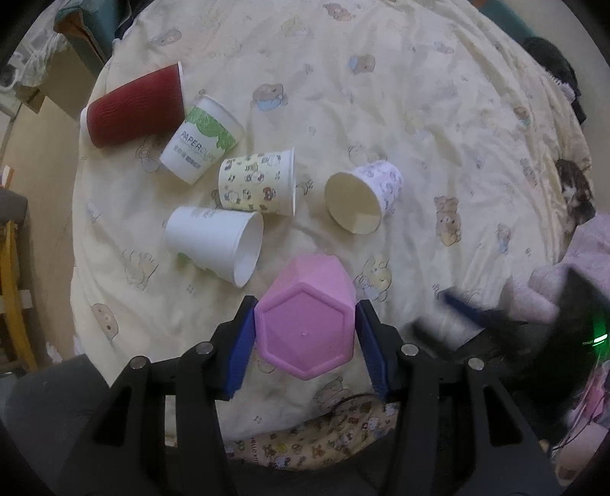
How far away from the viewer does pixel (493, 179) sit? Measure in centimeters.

30.7

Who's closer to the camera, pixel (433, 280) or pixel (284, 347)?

pixel (284, 347)

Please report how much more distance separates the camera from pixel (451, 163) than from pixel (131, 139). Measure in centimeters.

9.9

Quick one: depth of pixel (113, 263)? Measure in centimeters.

19.4

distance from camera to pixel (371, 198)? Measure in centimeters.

20.6

